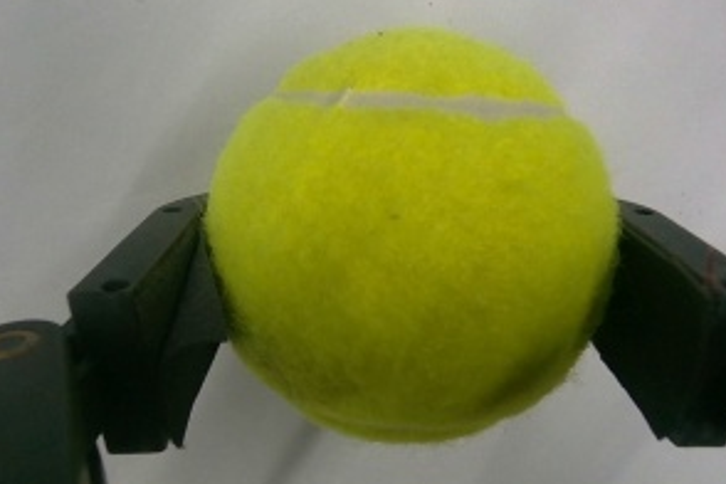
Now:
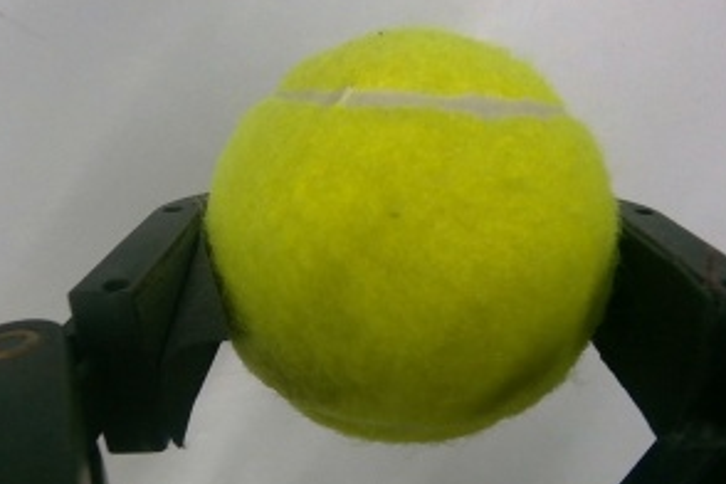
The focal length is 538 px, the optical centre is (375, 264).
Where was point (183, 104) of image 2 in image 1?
out of view
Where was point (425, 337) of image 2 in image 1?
moved
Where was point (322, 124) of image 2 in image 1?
moved
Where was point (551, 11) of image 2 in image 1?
hidden
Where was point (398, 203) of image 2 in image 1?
moved
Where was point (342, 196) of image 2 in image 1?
moved
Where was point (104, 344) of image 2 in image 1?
on the gripper
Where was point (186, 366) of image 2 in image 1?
on the gripper
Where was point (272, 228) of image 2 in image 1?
moved
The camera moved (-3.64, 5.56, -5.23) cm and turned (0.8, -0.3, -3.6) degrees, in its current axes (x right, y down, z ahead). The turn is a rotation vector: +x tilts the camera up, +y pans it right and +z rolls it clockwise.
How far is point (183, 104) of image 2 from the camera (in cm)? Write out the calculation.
In image 1: out of view, so can't triangulate
Depth by eye ≈ 16.8 cm
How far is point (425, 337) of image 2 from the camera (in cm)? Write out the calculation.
In image 1: it moved, so can't triangulate
Depth by eye ≈ 7.3 cm
